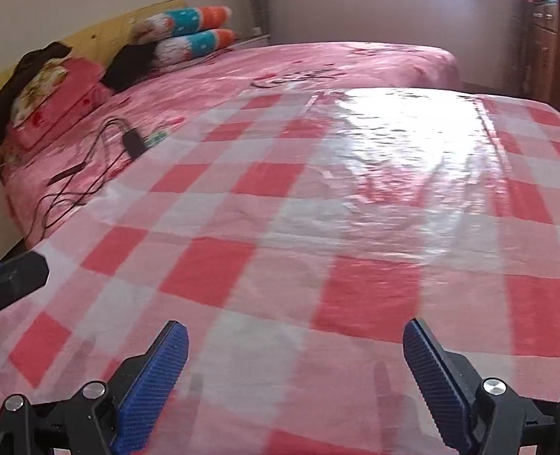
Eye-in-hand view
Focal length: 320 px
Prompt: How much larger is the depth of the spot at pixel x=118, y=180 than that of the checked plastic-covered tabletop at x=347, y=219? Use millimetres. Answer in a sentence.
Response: Subtracting the depth of the checked plastic-covered tabletop at x=347, y=219 from that of the spot at pixel x=118, y=180 gives 113mm.

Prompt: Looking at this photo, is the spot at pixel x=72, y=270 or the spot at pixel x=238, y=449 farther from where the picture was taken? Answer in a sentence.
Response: Comparing how far the spot at pixel x=72, y=270 and the spot at pixel x=238, y=449 are from the camera, the farther is the spot at pixel x=72, y=270.

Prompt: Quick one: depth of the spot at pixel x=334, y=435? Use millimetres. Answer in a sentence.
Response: As far as I can tell, the spot at pixel x=334, y=435 is 117mm from the camera.

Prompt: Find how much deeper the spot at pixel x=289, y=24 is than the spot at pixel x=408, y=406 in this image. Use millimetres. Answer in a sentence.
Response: The offset in depth of the spot at pixel x=289, y=24 relative to the spot at pixel x=408, y=406 is 2449mm.

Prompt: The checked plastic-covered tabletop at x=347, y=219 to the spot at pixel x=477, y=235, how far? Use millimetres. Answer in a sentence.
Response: The real-world distance between the checked plastic-covered tabletop at x=347, y=219 and the spot at pixel x=477, y=235 is approximately 96mm.

